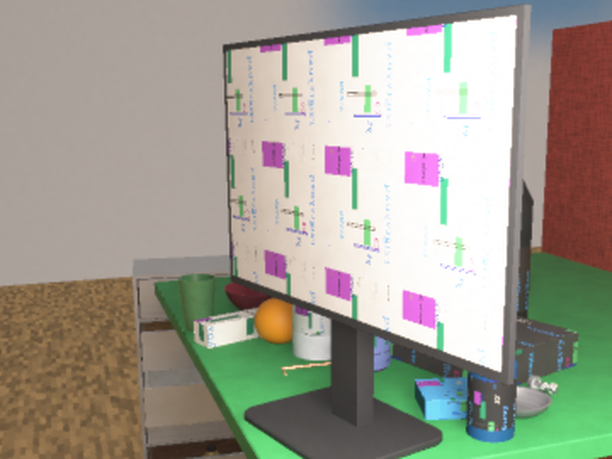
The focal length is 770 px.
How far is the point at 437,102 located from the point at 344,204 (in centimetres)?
19.1

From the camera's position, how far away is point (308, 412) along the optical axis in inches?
38.38

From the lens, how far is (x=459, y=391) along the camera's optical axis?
3.249 ft

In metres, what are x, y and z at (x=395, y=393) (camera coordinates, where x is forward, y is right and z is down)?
(1.060, 0.124, 0.228)

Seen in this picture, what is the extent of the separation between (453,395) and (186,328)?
22.76 inches

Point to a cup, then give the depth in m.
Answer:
(196, 296), 1.360 m

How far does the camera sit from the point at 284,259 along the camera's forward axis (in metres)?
1.010

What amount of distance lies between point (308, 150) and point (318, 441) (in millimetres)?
345

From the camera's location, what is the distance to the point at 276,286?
103.5cm

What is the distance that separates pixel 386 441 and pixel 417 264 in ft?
0.759

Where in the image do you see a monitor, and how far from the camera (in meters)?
(381, 209), 0.830 meters

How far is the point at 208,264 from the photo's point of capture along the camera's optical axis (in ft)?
8.215

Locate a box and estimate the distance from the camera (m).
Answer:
(225, 328), 1.294 m

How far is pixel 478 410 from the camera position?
0.897 metres

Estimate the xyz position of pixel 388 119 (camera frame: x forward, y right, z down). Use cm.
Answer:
(80.7, 8.6, -11.4)

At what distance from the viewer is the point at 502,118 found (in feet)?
2.217

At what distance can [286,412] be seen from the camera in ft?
3.204
